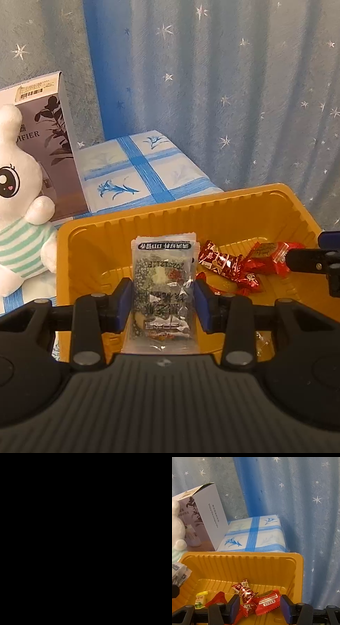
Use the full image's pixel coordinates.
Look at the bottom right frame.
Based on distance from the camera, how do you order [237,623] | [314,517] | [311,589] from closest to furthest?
[237,623]
[314,517]
[311,589]

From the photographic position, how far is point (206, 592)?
27.5cm

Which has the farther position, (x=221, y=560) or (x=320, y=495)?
(x=320, y=495)

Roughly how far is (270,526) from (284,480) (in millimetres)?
171

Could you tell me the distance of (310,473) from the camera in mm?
395

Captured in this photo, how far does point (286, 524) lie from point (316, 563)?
24.4 cm

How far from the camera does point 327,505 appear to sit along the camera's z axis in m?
0.436

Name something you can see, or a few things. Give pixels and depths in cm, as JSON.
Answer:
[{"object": "yellow tray", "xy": [241, 560], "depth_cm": 26.6}]

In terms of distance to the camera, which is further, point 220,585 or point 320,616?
point 220,585

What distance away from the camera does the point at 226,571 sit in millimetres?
291

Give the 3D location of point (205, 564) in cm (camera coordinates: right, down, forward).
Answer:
(-11.5, 5.1, 30.2)

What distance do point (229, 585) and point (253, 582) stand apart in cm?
5.7

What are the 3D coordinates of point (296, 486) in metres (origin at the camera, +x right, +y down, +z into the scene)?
(0.128, -0.181, 0.420)

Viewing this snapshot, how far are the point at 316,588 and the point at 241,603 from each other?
23.67 inches

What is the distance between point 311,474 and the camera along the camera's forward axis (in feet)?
1.307

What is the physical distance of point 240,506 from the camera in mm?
552

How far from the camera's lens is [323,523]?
48.3cm

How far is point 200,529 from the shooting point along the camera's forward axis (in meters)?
0.376
